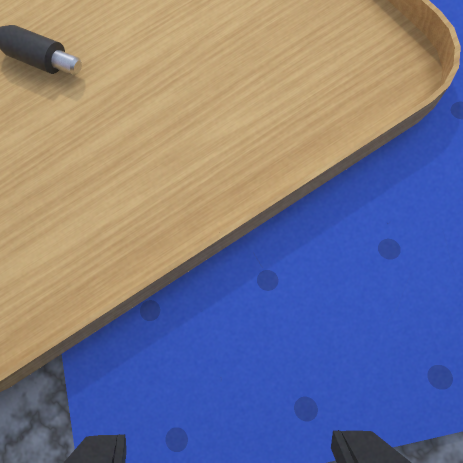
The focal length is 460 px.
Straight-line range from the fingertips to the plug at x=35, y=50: 8 inches.
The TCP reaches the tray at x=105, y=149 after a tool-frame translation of 2 inches left, 1 inch up and 6 inches forward.
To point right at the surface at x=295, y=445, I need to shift 1 inch right and 2 inches down.
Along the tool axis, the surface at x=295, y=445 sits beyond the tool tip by 2 inches.
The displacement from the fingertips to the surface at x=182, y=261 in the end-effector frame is 0 inches left, 0 inches up and 4 inches forward.
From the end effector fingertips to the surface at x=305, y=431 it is 3 inches.
